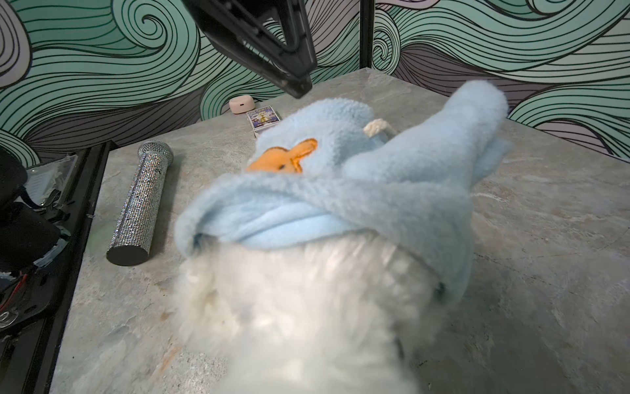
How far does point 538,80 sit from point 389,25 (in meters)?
0.393

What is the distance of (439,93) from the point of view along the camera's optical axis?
55.9 centimetres

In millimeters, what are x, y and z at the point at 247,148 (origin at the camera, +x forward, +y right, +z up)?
(440, -152, 83)

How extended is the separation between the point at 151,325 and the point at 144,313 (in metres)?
0.019

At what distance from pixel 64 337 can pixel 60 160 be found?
419 millimetres

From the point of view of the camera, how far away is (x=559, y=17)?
35.6 centimetres

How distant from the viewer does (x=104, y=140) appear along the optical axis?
510mm

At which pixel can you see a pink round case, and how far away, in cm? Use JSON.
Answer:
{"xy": [241, 103], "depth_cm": 54.0}

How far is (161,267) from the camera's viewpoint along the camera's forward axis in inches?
10.71

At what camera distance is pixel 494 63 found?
1.474 feet

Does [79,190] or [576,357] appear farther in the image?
[79,190]

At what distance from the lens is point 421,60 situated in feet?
1.908

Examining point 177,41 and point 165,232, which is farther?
point 177,41

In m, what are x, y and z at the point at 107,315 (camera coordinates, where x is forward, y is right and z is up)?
(0.238, -0.233, -0.122)

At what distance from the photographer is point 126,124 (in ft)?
1.697

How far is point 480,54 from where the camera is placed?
465 millimetres

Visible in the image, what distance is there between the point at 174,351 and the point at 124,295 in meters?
0.102

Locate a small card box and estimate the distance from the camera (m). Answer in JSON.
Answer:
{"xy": [263, 118], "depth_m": 0.483}

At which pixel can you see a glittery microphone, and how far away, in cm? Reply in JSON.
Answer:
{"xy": [139, 205], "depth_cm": 29.7}

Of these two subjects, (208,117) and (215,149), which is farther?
(208,117)
